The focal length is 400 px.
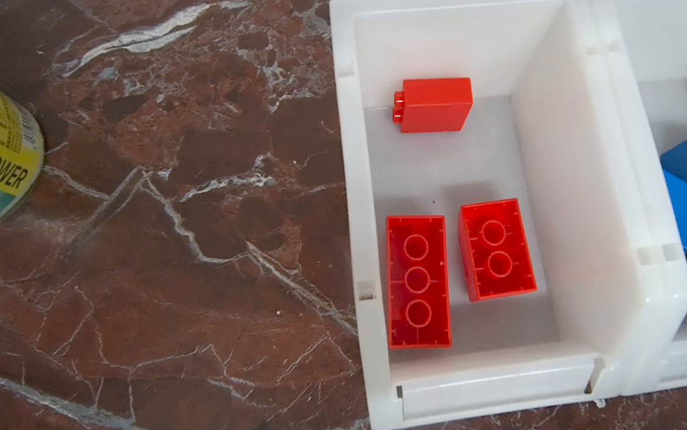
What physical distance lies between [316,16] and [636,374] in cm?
26.8

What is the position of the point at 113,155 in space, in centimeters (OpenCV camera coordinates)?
(-13.7, -3.3, 25.9)

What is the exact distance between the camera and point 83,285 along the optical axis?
0.240m

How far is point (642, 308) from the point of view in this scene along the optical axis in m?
0.144

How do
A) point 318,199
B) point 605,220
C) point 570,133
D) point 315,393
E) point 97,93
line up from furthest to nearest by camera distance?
point 97,93, point 318,199, point 315,393, point 570,133, point 605,220

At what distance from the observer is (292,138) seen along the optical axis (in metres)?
0.255

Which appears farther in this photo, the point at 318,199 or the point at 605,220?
the point at 318,199

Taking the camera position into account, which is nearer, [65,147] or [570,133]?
[570,133]

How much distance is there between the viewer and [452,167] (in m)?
0.241

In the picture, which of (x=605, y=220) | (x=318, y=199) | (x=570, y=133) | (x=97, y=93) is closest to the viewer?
(x=605, y=220)

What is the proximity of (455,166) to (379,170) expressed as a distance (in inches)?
1.86

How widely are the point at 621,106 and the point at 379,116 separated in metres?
0.133

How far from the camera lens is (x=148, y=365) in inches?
8.91

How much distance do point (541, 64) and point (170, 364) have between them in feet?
0.822

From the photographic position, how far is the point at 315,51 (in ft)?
0.886

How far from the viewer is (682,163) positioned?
212mm

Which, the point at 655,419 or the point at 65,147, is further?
the point at 65,147

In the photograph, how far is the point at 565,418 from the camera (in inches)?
8.02

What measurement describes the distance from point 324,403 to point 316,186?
115mm

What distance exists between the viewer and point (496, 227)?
0.212 m

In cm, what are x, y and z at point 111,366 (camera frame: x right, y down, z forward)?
(-12.3, 7.6, 22.7)

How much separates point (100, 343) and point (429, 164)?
20.8 cm

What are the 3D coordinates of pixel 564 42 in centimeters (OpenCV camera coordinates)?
(10.6, -7.7, 18.3)
